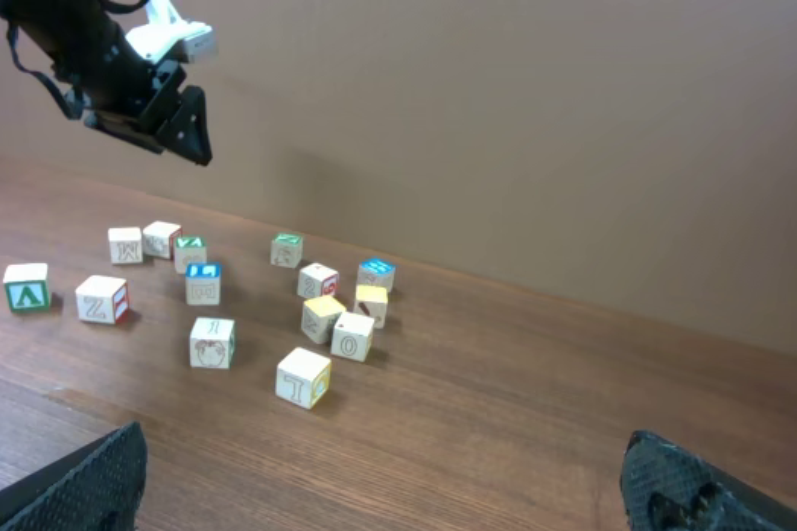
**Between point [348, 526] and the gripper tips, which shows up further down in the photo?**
point [348, 526]

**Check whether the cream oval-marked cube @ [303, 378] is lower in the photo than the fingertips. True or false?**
false

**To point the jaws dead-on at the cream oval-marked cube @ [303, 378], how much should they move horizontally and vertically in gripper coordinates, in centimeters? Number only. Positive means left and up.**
(6.0, -14.5)

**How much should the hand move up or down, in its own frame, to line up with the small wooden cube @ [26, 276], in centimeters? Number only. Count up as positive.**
-10.6

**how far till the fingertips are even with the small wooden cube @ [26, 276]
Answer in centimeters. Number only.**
30.6

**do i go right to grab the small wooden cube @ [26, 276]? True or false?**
false

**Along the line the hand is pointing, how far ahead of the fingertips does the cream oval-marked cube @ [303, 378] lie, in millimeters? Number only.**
219

